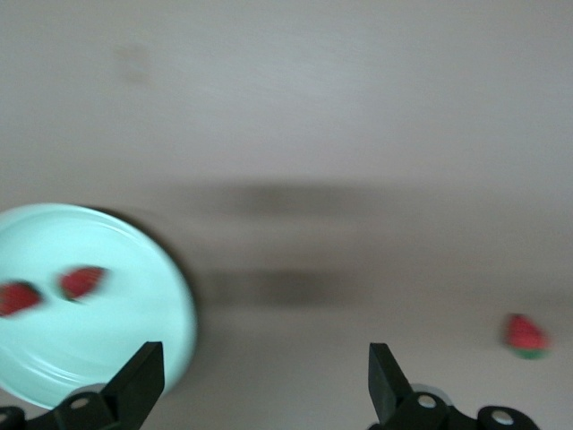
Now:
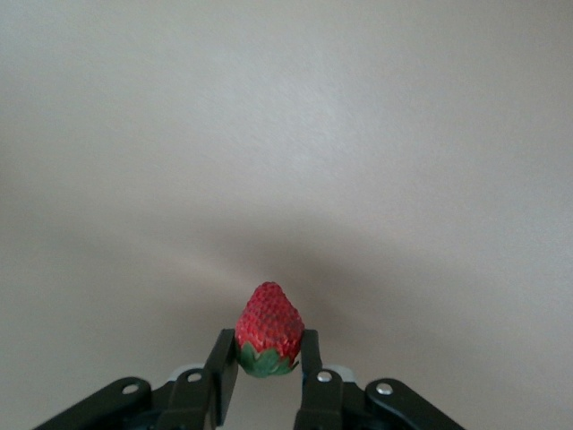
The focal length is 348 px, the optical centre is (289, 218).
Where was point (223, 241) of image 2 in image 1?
[440, 231]
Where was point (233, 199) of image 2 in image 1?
[439, 194]
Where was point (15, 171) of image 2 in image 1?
[247, 243]
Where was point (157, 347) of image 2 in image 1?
[408, 333]
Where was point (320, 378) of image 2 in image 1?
on the gripper
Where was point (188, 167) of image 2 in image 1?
[393, 183]
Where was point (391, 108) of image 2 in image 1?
[555, 67]
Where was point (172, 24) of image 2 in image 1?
[343, 68]
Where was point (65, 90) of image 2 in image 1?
[268, 160]
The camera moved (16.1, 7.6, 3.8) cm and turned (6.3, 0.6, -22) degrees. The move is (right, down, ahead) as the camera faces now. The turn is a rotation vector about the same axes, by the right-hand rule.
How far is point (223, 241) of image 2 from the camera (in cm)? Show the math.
In image 1: (440, 231)
Lens distortion: small
With the camera's turn undone = (440, 231) rotated by (-6.3, -0.6, 22) degrees = (415, 325)
Shift in x = 415 - 223 = 192 px
Pixels from centre = 415 - 289 = 126 px
Depth = (focal length * move right - pixels from centre * move ahead) / shift = (348 * 16.1 - 126 * 3.8) / 192 = (5602.8 - 478.8) / 192 = 5124 / 192 = 26.7 cm
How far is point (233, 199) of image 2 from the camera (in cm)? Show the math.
In image 1: (439, 194)
Lens distortion: small
With the camera's turn undone = (439, 194) rotated by (-6.3, -0.6, 22) degrees = (427, 289)
Shift in x = 427 - 233 = 194 px
Pixels from centre = 427 - 289 = 138 px
Depth = (focal length * move right - pixels from centre * move ahead) / shift = (348 * 16.1 - 138 * 3.8) / 194 = (5602.8 - 524.4) / 194 = 5078.4 / 194 = 26.2 cm
